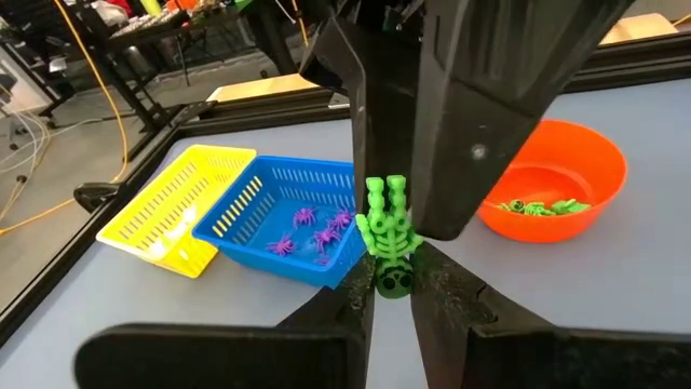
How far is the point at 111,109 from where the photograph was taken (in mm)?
3441

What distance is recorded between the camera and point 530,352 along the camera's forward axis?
40 millimetres

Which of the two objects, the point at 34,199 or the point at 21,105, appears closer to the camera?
the point at 34,199

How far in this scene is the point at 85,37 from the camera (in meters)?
1.831

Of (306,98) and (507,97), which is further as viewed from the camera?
(306,98)

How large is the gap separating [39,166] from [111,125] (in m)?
0.658

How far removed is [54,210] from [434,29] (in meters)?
3.034

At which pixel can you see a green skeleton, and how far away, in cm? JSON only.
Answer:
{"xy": [388, 226], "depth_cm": 9.6}

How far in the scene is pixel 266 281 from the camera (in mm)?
328

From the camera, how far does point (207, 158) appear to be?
0.435 metres

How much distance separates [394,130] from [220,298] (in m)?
0.277

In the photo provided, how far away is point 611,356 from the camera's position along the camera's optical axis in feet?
0.115

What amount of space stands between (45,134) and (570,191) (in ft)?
15.235

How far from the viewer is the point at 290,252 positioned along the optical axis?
34.3 centimetres

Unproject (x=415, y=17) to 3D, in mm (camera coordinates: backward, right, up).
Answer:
(-129, 25, 67)

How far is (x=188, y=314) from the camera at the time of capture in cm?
32.6

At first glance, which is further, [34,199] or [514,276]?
[34,199]

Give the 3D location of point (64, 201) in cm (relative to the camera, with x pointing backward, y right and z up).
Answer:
(-240.6, -197.8, -2.5)
